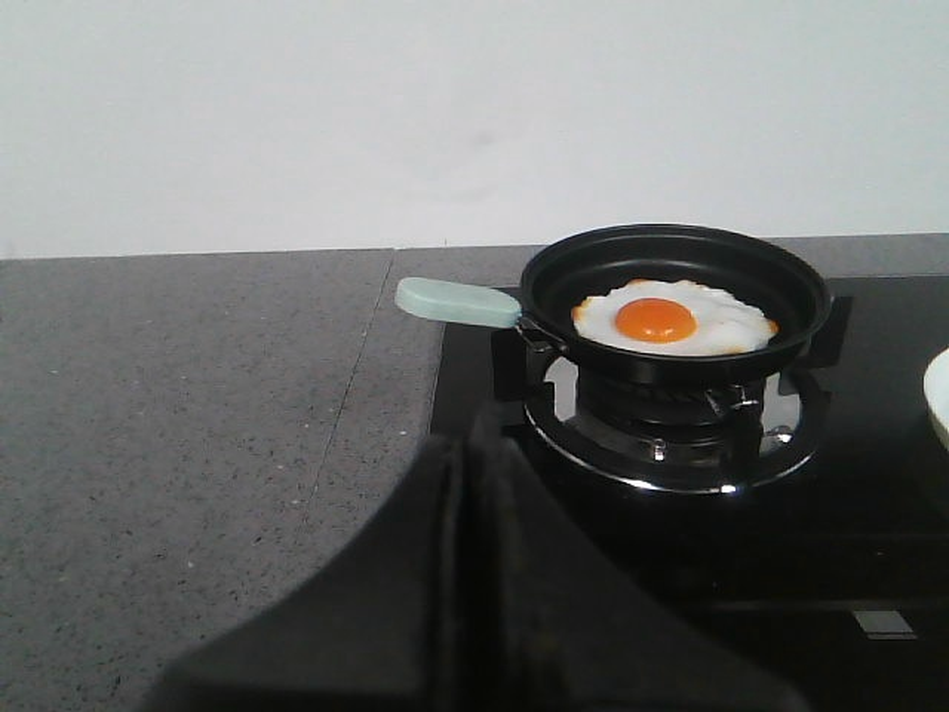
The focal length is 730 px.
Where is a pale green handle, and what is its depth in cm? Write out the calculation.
Position in the image: (436, 300)
Edges: (397, 294), (519, 311)
Apparent size = sqrt((519 - 397)**2 + (311 - 294)**2) = 123 px
Physical size ~ 6.2 cm
Depth = focal length * physical size / apparent size = 730 * 6.2 / 123 = 36.8 cm
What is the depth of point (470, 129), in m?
0.647
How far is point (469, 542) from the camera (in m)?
0.104
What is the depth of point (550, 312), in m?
0.429
